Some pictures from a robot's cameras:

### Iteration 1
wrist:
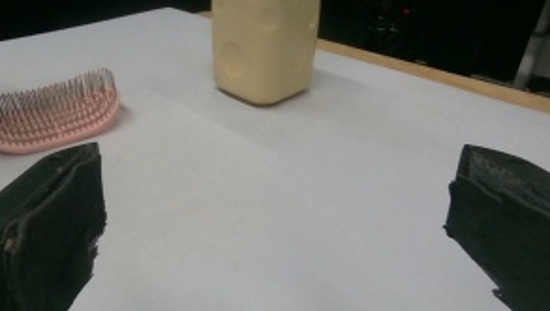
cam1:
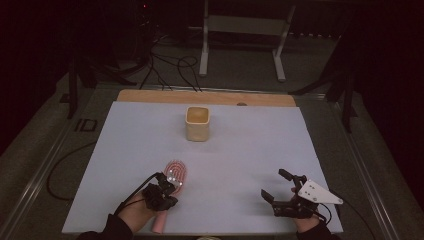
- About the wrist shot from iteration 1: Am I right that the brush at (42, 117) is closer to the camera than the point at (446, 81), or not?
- yes
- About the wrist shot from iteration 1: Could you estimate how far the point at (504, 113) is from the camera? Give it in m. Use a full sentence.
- The camera sees the point at (504, 113) at a depth of 0.405 m.

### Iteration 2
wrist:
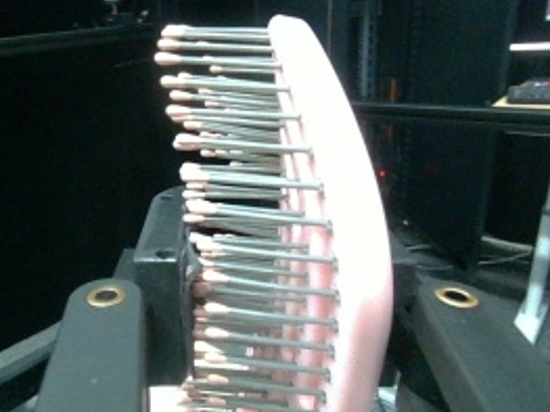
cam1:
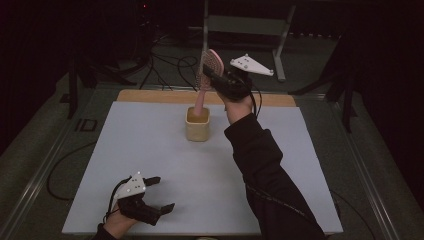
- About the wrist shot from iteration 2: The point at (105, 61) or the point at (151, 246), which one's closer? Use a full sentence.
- Between the point at (151, 246) and the point at (105, 61), the lens is nearest to the point at (151, 246).

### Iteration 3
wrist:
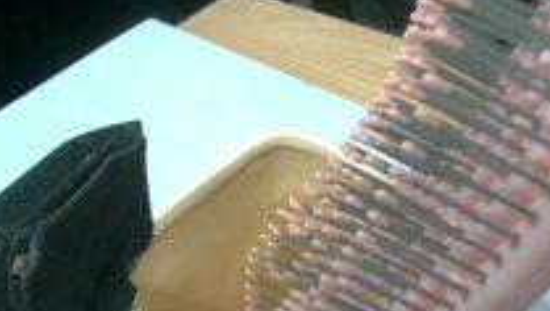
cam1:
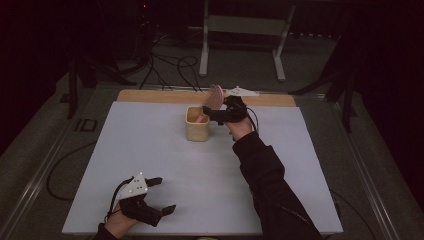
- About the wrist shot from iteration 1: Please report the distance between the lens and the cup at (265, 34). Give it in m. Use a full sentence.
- The cup at (265, 34) appears at a camera distance of 0.343 m.
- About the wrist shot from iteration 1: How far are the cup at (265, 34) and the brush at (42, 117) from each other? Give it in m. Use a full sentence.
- distance from the cup at (265, 34) to the brush at (42, 117) is roughly 0.199 m
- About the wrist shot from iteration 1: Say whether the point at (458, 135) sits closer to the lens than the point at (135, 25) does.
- yes
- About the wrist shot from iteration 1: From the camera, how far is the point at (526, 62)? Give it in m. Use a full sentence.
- The camera sees the point at (526, 62) at a depth of 1.553 m.
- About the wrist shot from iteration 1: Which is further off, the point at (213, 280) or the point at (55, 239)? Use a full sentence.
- In terms of distance to the camera, between the point at (213, 280) and the point at (55, 239) the larger belongs to the point at (213, 280).
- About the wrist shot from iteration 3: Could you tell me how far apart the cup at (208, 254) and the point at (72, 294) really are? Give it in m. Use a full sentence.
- The estimated distance from the point at (72, 294) to the cup at (208, 254) is 0.126 m.
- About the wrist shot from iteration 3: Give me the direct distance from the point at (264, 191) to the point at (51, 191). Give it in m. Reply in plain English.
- Straight-line distance, the point at (264, 191) to the point at (51, 191): 0.132 m.
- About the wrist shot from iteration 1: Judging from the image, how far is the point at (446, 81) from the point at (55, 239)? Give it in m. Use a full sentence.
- The straight-line distance between the point at (446, 81) and the point at (55, 239) is 0.508 m.
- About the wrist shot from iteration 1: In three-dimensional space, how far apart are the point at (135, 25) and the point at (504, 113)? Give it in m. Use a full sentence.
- The point at (504, 113) lies at a distance from the point at (135, 25) of about 0.501 m.
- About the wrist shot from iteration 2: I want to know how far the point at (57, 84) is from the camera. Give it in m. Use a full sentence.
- The distance from the camera to the point at (57, 84) is 1.091 m.
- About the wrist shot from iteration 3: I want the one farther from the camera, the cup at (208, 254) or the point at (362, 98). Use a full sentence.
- Between the cup at (208, 254) and the point at (362, 98), the object deeper in the scene is the point at (362, 98).
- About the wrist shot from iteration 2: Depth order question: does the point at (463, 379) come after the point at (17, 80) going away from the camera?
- no
